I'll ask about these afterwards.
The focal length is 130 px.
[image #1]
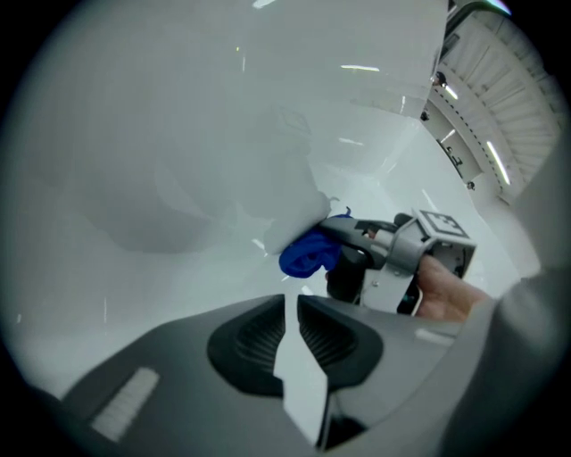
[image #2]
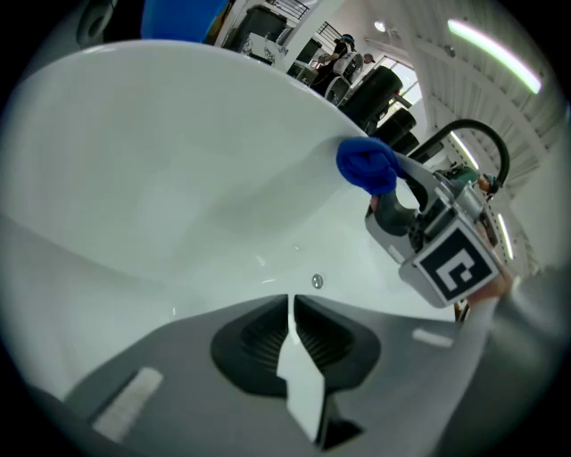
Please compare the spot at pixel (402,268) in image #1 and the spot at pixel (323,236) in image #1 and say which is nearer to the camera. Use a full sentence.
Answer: Of the spot at pixel (402,268) in image #1 and the spot at pixel (323,236) in image #1, the one in front from the camera's view is the spot at pixel (402,268) in image #1.
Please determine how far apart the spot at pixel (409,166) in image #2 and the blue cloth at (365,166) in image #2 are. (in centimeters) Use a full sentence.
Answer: From the spot at pixel (409,166) in image #2 to the blue cloth at (365,166) in image #2 it is 6.5 cm.
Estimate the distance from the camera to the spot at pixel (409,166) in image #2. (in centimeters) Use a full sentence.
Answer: The spot at pixel (409,166) in image #2 is at a depth of 11.4 cm.
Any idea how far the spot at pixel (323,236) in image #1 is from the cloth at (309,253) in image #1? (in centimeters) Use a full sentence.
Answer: The vector from the spot at pixel (323,236) in image #1 to the cloth at (309,253) in image #1 has a length of 3.2 cm.
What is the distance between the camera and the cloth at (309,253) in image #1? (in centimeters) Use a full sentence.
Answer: The camera sees the cloth at (309,253) in image #1 at a depth of 17.9 cm.
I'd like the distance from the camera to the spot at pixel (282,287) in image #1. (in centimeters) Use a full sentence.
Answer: Relative to the camera, the spot at pixel (282,287) in image #1 sits at a depth of 26.0 cm.
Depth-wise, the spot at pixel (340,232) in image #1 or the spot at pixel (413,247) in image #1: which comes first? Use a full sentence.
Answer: Checking the spot at pixel (340,232) in image #1 against the spot at pixel (413,247) in image #1, the one with less depth is the spot at pixel (413,247) in image #1.
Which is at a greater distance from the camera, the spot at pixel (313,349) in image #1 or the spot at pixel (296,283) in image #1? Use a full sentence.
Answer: When the spot at pixel (313,349) in image #1 and the spot at pixel (296,283) in image #1 are compared by camera distance, the farther is the spot at pixel (296,283) in image #1.
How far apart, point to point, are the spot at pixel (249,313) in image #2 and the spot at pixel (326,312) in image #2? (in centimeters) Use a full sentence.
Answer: Measured in 3D, the distance from the spot at pixel (249,313) in image #2 to the spot at pixel (326,312) in image #2 is 4.6 cm.
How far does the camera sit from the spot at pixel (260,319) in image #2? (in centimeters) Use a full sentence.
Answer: In camera coordinates, the spot at pixel (260,319) in image #2 has a depth of 6.8 cm.
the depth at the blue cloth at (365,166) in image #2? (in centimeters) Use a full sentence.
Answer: Measured from the camera, the blue cloth at (365,166) in image #2 is 11.0 cm away.
